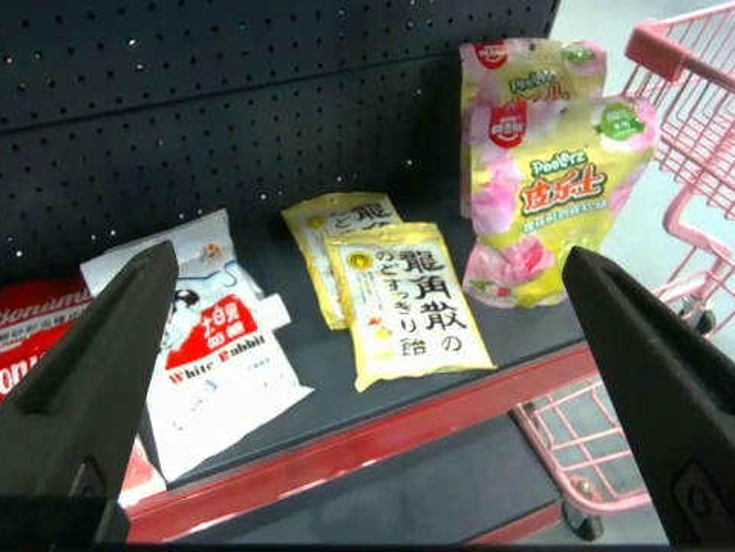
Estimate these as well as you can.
Where in the image do you see a yellow bag, and how far from the camera (in mm)? Return JSON. Answer: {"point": [414, 299], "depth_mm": 497}
Give the pixel coordinates of a pink-green pouch. Return JSON. Answer: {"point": [544, 169]}
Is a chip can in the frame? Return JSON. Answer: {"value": false}
Quick one: the spot at pixel (322,474) or the spot at pixel (374,37), which is farther out from the camera? Return JSON. Answer: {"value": "spot at pixel (374,37)"}
